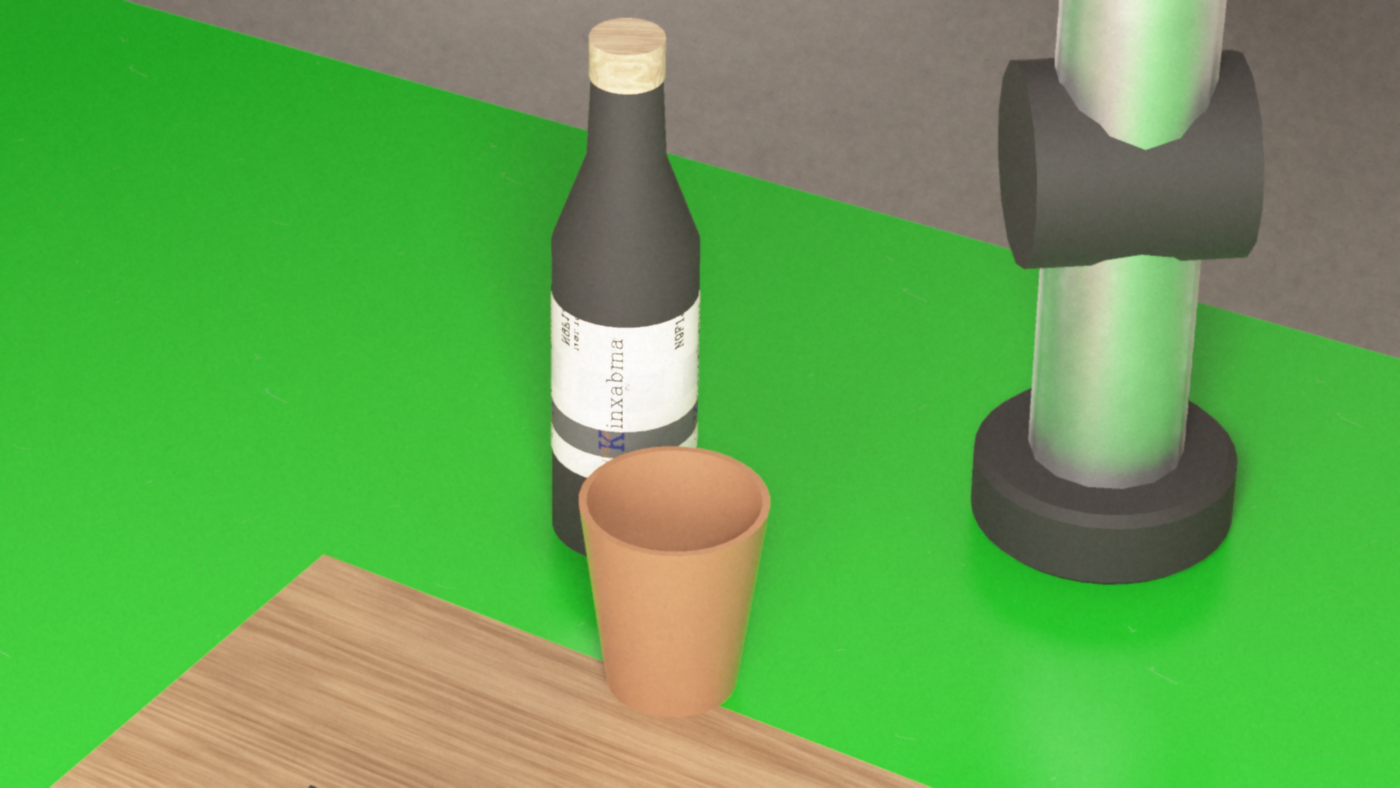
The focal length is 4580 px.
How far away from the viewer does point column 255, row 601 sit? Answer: about 1.86 metres
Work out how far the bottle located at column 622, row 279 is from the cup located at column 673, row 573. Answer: about 0.13 metres
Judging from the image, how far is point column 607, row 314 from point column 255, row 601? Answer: about 0.19 metres
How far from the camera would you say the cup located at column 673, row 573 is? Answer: about 1.75 metres
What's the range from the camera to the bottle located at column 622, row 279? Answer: about 1.81 metres
